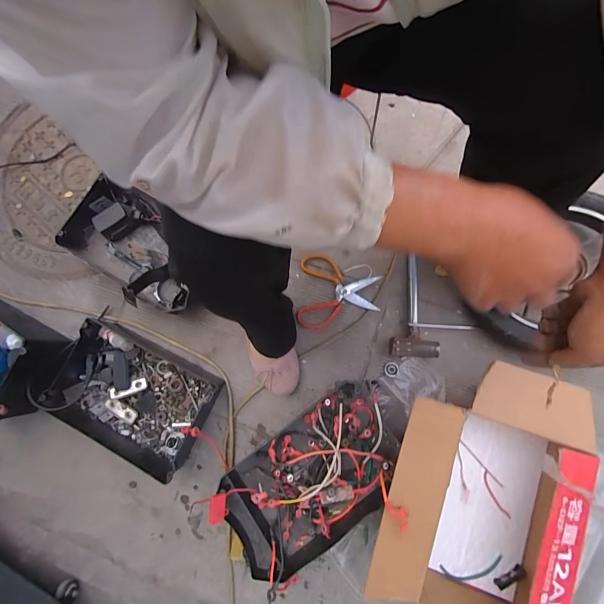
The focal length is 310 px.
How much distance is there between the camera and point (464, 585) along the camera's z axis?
1.983 ft

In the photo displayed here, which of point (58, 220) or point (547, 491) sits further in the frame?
point (58, 220)

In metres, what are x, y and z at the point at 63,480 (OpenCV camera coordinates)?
(-0.544, 0.408, 0.714)

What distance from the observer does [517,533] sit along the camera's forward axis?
610mm

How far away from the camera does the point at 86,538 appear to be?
27.14 inches

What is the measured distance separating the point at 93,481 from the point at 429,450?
72.6 cm

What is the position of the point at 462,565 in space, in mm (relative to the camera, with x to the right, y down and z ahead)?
(311, 513, 607)

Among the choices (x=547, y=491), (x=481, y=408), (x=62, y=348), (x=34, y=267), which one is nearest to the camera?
(x=481, y=408)

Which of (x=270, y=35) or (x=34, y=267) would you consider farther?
(x=34, y=267)

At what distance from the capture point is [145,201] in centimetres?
77.8

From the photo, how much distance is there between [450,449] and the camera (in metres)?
0.527

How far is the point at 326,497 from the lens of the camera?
0.621 metres

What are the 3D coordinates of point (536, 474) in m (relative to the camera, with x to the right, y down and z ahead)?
(0.470, 0.347, 0.627)

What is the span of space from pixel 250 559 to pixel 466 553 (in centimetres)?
42.0

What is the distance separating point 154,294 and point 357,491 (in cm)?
62.9

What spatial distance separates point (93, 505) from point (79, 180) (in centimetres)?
79.1

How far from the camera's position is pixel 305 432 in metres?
0.688

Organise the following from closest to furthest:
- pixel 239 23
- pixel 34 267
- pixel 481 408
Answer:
pixel 239 23 < pixel 481 408 < pixel 34 267

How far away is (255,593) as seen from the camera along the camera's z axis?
0.646 metres

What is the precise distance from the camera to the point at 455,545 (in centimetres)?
61.3

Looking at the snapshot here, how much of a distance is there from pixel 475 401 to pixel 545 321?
25.0cm

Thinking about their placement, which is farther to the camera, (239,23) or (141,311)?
(141,311)

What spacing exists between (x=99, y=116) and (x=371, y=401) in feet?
2.166
